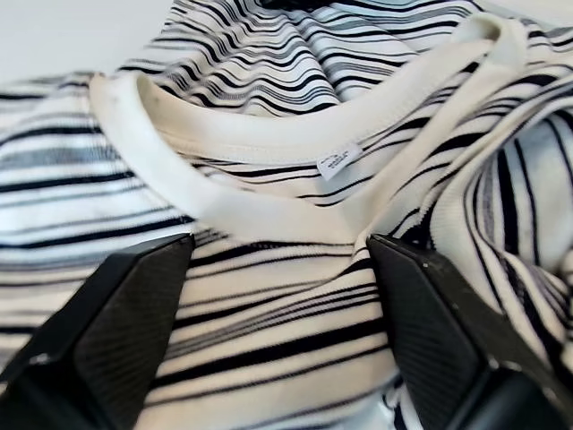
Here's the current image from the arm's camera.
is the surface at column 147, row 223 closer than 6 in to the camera Yes
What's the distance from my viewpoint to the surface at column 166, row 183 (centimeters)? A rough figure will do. 10 cm
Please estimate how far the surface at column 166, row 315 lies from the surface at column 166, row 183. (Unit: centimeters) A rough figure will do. 5 cm
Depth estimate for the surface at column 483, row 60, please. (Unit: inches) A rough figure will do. 5 in
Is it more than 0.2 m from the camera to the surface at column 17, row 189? No
